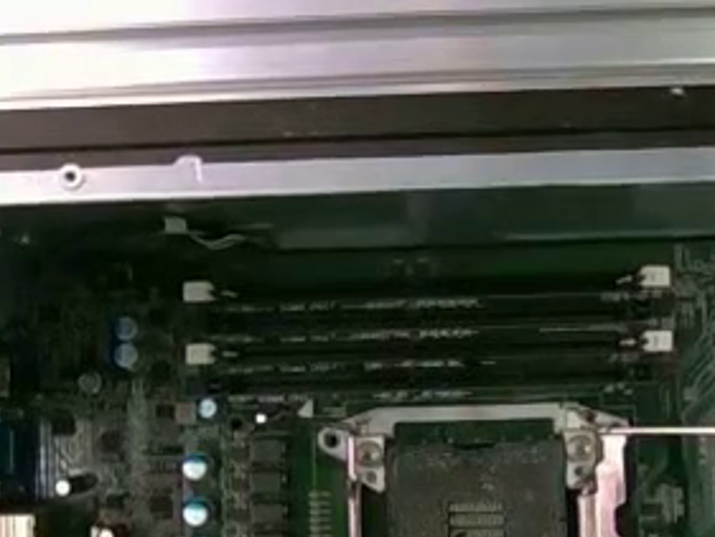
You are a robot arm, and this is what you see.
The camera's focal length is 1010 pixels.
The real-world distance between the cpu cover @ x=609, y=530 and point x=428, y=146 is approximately 18 cm.
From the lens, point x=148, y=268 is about 35 cm away.
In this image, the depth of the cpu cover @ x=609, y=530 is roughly 32 cm.
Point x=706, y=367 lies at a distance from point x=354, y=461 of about 12 cm.
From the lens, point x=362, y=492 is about 33 cm away.
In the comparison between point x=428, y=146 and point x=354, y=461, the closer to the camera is point x=428, y=146.
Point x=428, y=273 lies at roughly 34 cm from the camera.
